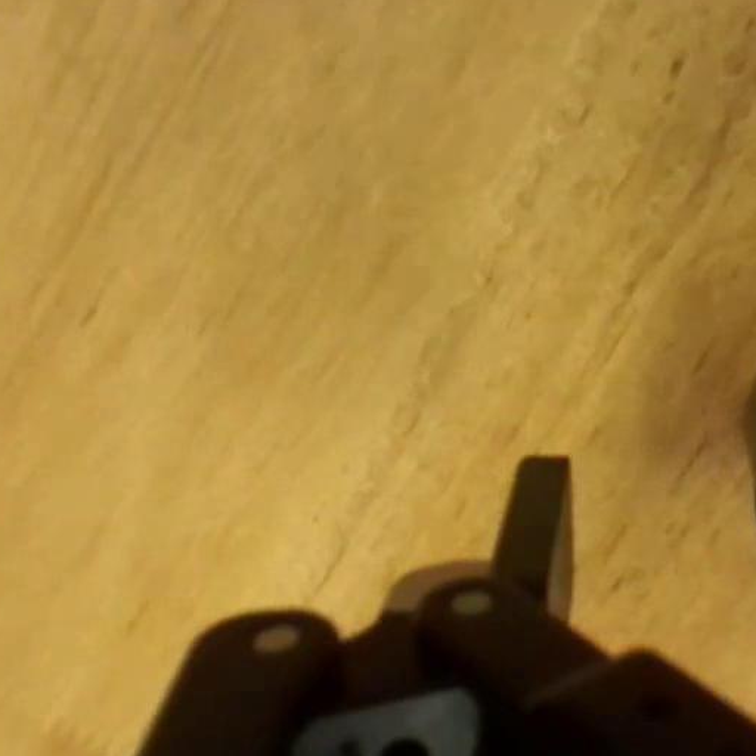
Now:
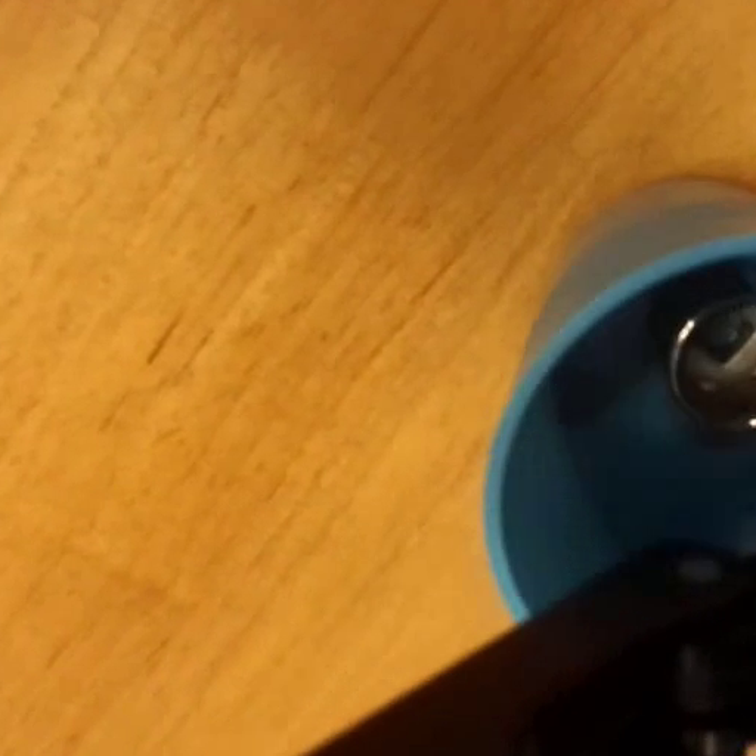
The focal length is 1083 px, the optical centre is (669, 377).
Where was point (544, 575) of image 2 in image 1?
moved
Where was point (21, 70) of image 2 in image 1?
out of view
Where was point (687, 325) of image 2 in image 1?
moved
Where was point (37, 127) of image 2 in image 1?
out of view
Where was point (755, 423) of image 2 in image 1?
moved
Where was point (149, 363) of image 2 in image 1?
out of view
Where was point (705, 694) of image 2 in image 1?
on the gripper
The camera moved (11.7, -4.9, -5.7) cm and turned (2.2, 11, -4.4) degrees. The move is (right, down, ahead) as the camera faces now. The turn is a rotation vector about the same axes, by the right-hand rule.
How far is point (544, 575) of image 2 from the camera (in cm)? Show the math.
Match in image 1: it moved, so can't triangulate
Depth by eye ≈ 15.2 cm
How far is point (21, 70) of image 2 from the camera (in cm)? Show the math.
Match in image 1: out of view, so can't triangulate
Depth by eye ≈ 19.0 cm
